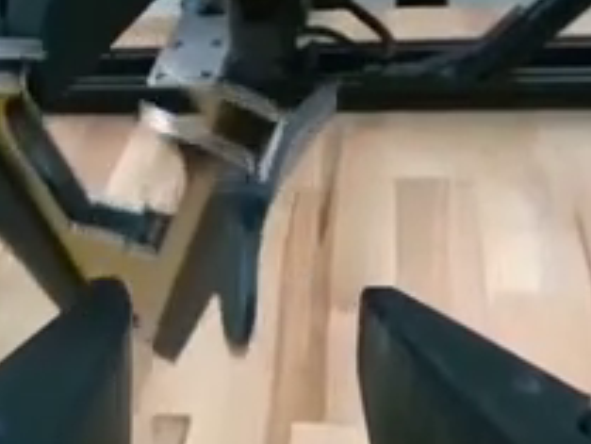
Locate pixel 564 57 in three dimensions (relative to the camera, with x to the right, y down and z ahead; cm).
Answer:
(18.9, -11.9, 68.3)

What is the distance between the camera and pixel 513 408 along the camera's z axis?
0.256 ft

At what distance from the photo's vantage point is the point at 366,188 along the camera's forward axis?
58.1cm

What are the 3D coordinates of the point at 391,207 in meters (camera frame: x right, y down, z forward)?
(0.055, -0.009, 0.562)

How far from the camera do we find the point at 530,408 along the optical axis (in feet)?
0.257

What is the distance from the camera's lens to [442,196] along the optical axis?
1.872ft

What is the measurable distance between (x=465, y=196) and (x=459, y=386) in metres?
0.496

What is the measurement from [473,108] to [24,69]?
1.830ft

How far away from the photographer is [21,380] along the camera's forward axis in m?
0.078

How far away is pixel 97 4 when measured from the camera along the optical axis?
143mm

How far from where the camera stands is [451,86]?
653mm

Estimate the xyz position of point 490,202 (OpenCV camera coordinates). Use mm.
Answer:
(112, -13, 564)

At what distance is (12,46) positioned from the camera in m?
0.130

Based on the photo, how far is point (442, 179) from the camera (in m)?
0.586
